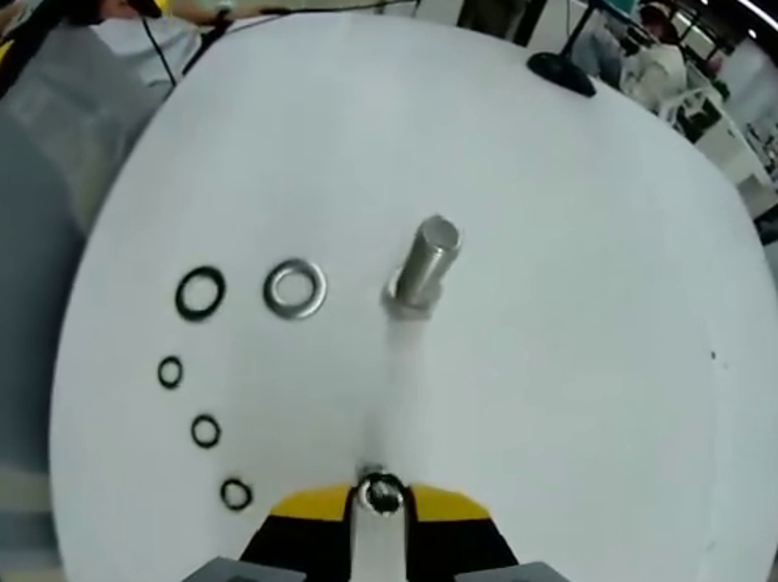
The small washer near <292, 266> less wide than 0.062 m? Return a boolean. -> True
